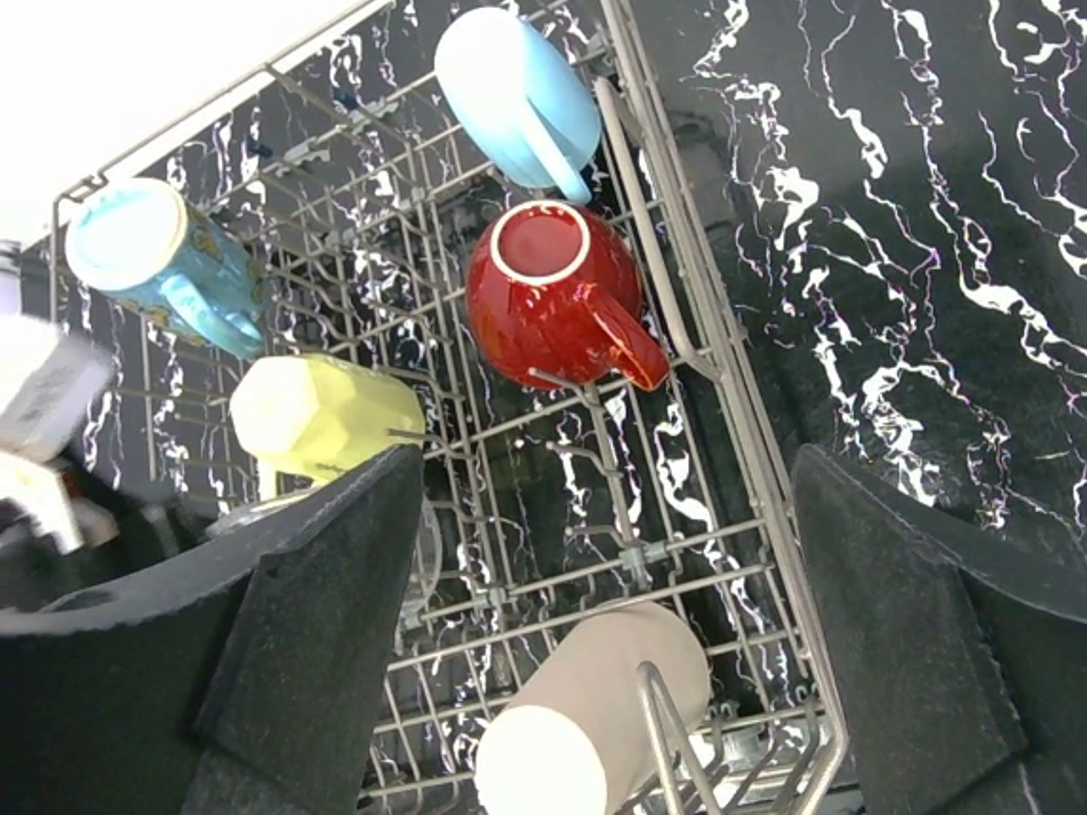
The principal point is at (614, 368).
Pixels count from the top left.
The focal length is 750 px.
Question: Can you work out the 3D position of the light blue mug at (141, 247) relative to the camera? Please use x right, y down, z forward and give the numbers in centimetres.
Answer: [-31.2, -8.0, 48.5]

Question: Relative to the camera, what is the 3D location of the cup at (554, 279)? Give three values in centimetres along the axes x right, y down, z forward.
Answer: [-3.2, -4.8, 40.4]

